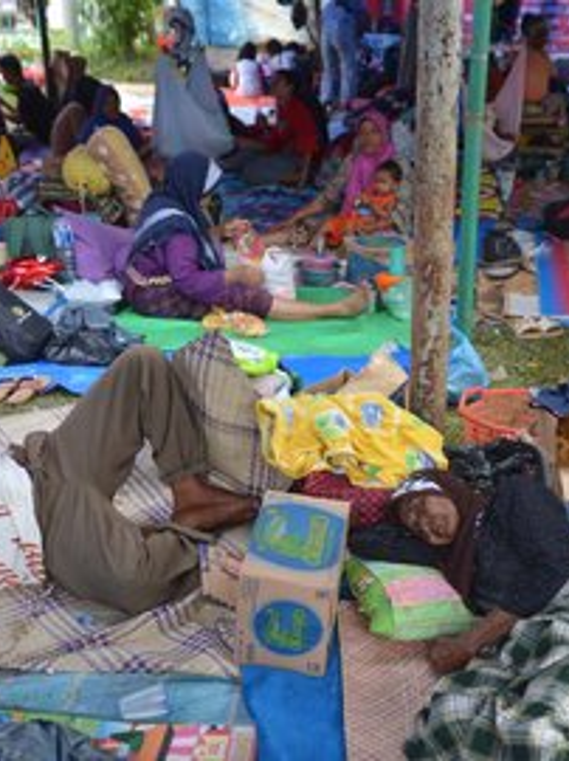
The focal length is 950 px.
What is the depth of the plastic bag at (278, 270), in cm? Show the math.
Edge pixels: (278, 248), (278, 297)
Real span: about 31.8 cm
Span in pixels = 297 - 248 = 49 px
Distance from the camera = focal length * real span / span in pixels = 950 * 31.8 / 49 = 616.5 cm
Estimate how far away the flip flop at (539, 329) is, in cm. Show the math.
Edge pixels: (510, 329), (563, 328)
Real span: about 32.0 cm
Span in pixels = sqrt((563 - 510)^2 + (329 - 328)^2) = 53 px
Distance from the camera = focal length * real span / span in pixels = 950 * 32.0 / 53 = 573.6 cm
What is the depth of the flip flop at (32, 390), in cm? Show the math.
Edge pixels: (4, 402), (52, 380)
Real span: about 26.3 cm
Span in pixels = sqrt((52 - 4)^2 + (402 - 380)^2) = 53 px
Distance from the camera = focal length * real span / span in pixels = 950 * 26.3 / 53 = 471.4 cm
